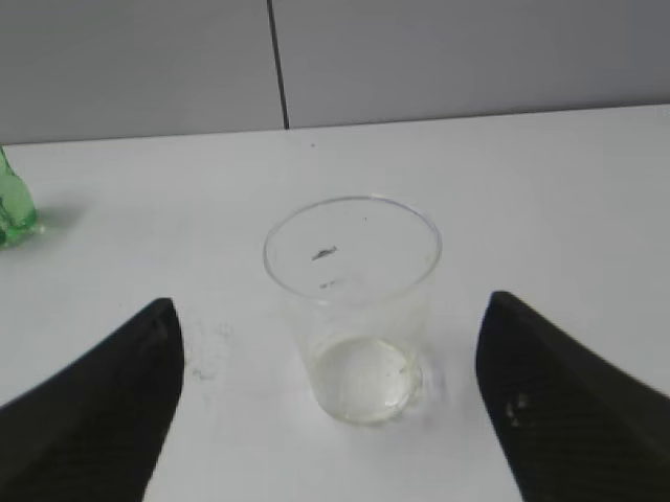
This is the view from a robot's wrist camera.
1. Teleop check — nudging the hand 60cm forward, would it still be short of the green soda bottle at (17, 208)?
No
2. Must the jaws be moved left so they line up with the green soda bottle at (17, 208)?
Yes
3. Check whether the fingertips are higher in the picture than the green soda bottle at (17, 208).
No
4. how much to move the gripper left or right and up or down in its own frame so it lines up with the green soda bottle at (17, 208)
22.9cm to the left, 7.0cm down
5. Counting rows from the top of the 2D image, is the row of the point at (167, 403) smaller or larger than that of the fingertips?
Larger
